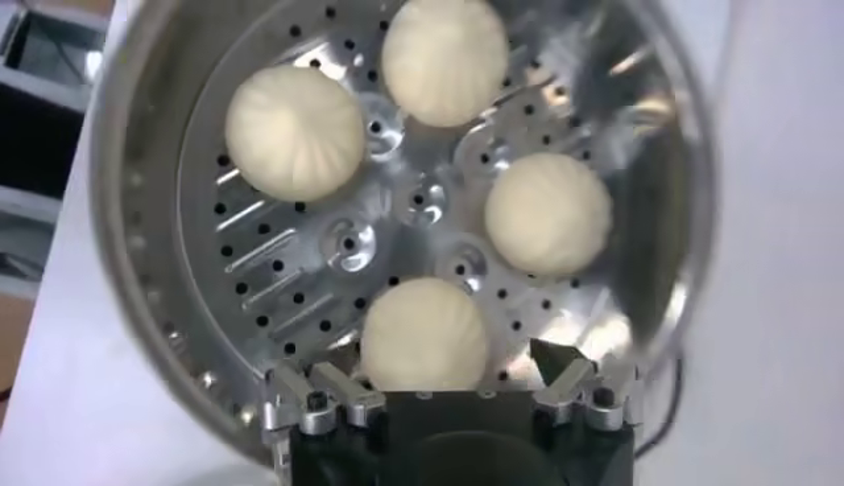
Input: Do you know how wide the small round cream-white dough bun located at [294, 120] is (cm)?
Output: 7.2 centimeters
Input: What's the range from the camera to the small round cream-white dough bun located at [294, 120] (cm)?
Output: 21.5 centimeters
